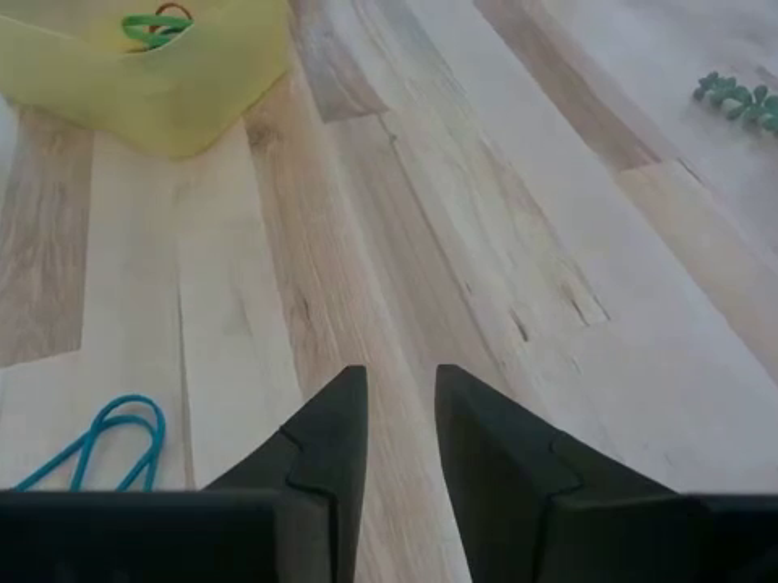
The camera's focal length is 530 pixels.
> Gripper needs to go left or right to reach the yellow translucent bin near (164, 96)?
left
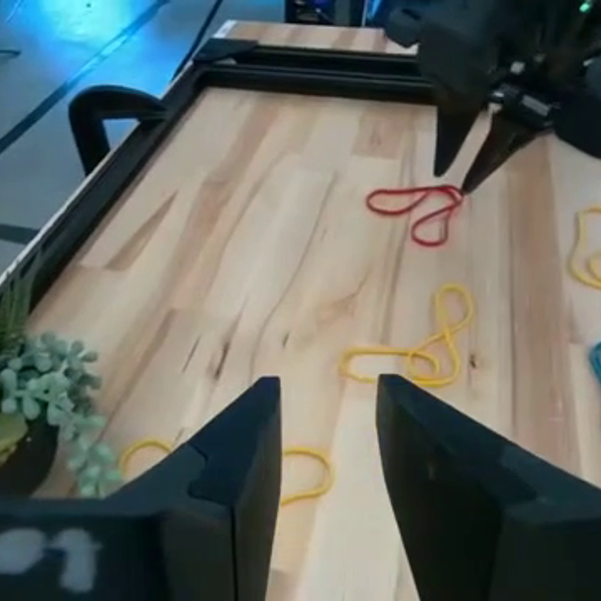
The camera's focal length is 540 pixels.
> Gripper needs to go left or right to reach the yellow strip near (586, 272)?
right
